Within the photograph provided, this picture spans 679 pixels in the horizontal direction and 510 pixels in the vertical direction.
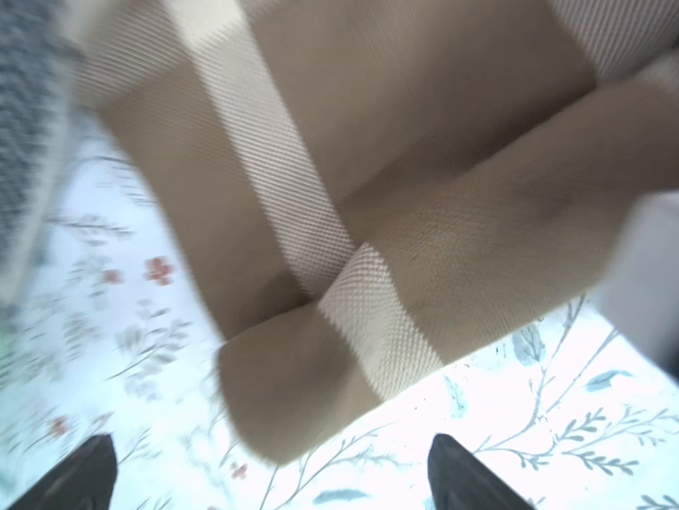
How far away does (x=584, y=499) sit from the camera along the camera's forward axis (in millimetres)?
191

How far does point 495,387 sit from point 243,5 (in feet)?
0.74

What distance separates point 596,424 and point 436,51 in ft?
0.61

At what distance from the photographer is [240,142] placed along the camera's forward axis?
17.7cm

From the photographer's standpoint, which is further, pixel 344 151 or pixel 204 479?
pixel 204 479

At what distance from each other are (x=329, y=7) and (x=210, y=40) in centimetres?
6.4

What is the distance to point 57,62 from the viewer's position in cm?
16.2

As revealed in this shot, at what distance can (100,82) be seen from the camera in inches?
6.89

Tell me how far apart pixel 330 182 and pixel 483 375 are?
0.12 meters

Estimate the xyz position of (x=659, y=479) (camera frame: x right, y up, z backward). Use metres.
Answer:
(0.150, -0.101, -0.189)

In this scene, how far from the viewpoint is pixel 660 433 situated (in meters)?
0.19

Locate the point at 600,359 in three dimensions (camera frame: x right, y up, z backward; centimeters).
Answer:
(12.2, -4.7, -18.4)

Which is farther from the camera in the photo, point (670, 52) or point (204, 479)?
point (204, 479)

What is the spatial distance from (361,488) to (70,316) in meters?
0.21

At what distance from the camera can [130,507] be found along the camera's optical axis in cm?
20.1

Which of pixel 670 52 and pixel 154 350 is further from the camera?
pixel 154 350

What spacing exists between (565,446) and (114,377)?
258mm

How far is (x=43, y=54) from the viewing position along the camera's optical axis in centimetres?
15.4

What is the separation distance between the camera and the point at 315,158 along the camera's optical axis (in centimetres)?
17.7

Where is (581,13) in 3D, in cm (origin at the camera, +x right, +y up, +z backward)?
(10.2, 9.8, -16.9)

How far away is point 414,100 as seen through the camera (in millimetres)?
174
